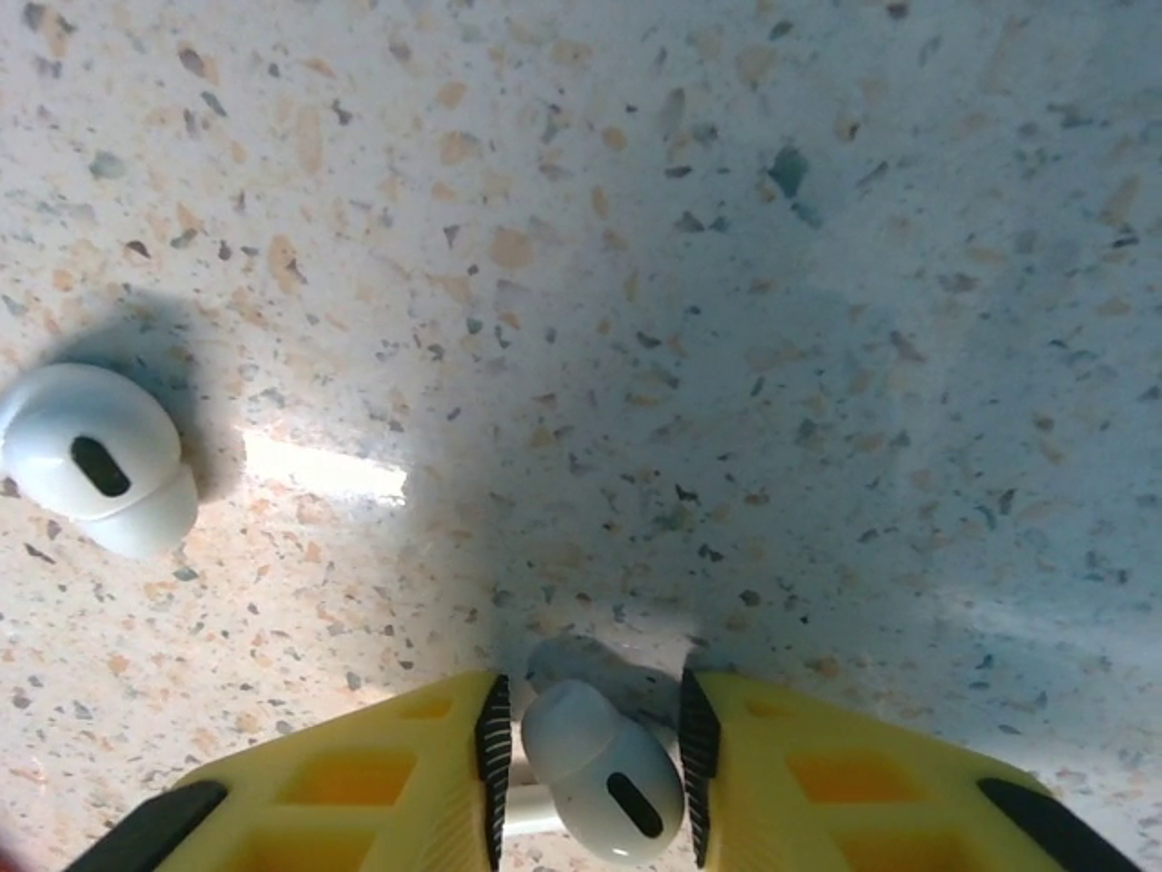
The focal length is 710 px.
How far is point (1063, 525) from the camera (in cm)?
7.6
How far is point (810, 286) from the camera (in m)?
0.068
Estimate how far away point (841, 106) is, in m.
0.062
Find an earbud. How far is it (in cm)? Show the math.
Position in the image: (91, 449)
Opposite edges: (62, 515), (144, 391)
Apparent size = √((144 - 62)² + (515 - 391)²) = 149 px
Real size ≈ 1.5 cm
Distance from the camera = focal length × real size / apparent size = 710 × 1.5 / 149 = 7.1 cm
